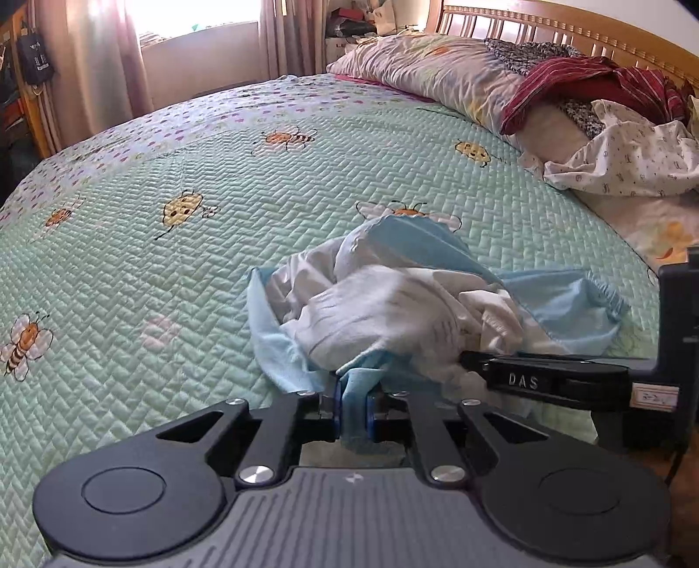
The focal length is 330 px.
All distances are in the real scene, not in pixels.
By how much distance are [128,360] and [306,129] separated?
25.63 inches

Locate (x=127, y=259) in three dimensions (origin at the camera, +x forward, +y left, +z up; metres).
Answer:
(0.394, 0.330, 0.063)

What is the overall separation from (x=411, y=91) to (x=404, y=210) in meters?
0.791

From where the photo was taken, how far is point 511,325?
20.9 centimetres

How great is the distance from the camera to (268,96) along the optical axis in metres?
1.045

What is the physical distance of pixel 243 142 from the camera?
0.672m

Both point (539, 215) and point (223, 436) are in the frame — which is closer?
point (223, 436)

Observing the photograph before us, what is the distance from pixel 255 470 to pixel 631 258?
60.2cm

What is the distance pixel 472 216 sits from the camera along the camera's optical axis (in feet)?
1.470

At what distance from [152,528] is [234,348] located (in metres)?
0.270

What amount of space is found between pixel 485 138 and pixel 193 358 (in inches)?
30.50

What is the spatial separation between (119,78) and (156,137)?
4.670 ft

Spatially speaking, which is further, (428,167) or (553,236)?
(428,167)

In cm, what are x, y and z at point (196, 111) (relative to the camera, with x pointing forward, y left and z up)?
(97.6, 58.9, 71.8)

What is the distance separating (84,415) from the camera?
234 mm

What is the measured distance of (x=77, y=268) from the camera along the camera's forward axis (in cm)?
38.7

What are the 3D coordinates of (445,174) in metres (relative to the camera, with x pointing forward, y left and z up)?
(0.538, -0.166, 0.229)

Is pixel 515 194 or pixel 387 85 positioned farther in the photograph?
pixel 387 85

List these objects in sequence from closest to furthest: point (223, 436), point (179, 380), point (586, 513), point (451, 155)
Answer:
point (586, 513) → point (223, 436) → point (179, 380) → point (451, 155)

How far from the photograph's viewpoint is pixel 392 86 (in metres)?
1.034

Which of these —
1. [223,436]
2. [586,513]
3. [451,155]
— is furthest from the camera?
[451,155]

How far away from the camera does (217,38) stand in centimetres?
157.7

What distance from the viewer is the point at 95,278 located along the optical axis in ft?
1.206
